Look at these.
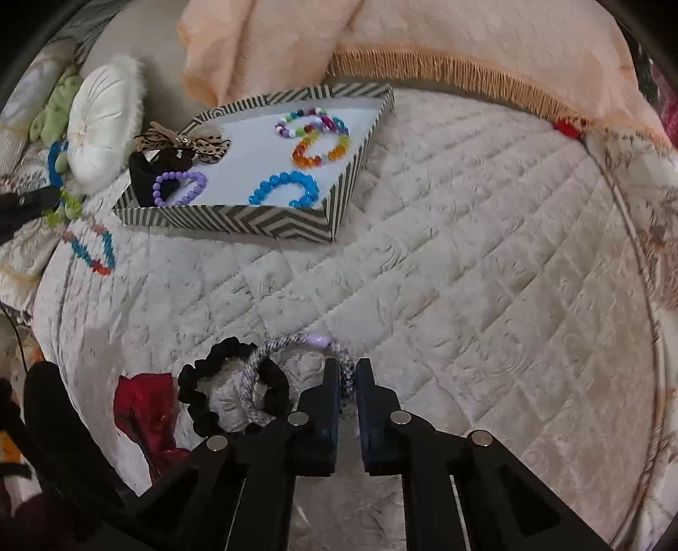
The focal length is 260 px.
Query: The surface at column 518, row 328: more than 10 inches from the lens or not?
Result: no
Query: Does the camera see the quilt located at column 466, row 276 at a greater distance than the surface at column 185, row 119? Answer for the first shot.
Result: no
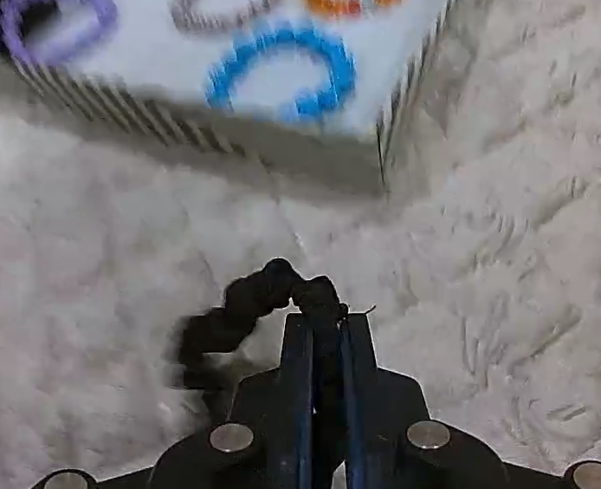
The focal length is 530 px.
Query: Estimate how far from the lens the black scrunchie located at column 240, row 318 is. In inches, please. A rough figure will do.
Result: ~5 inches
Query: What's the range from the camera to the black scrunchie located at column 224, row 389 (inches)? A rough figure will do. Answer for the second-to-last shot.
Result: ~5 inches
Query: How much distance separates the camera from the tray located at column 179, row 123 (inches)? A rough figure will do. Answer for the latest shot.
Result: ~8 inches
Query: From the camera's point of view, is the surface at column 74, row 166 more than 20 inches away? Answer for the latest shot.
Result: no
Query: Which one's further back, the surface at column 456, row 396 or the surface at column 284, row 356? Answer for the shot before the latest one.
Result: the surface at column 284, row 356
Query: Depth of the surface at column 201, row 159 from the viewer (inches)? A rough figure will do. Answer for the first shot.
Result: ~11 inches
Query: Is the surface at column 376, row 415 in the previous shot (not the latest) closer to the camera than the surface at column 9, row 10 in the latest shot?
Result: yes
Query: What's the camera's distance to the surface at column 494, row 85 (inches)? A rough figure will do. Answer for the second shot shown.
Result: ~8 inches
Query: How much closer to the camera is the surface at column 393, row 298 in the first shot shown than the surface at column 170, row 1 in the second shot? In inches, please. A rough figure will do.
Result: 4 inches
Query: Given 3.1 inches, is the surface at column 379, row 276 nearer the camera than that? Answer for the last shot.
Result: no
